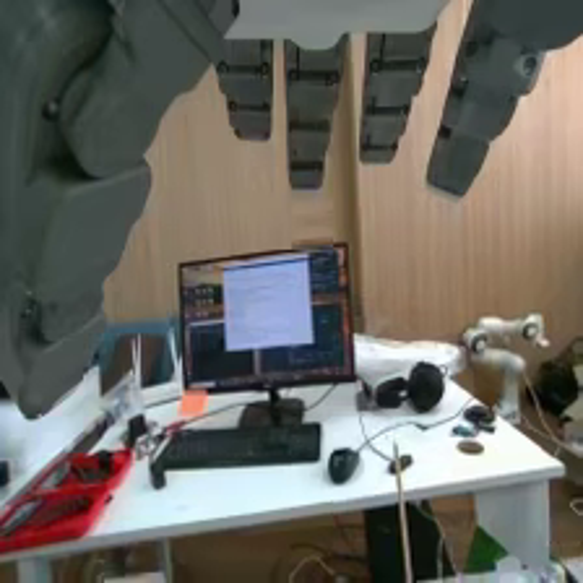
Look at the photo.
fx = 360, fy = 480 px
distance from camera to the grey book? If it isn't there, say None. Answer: None
Where in the image do you see a keyboard, and how far from the camera (in feet)? If it isn't there, say None. Answer: (240, 446), 3.1ft
Determine whether the surface at (352, 178) is positioned at a distance of less than 20ft from the camera. Answer yes or no. Answer: Yes.
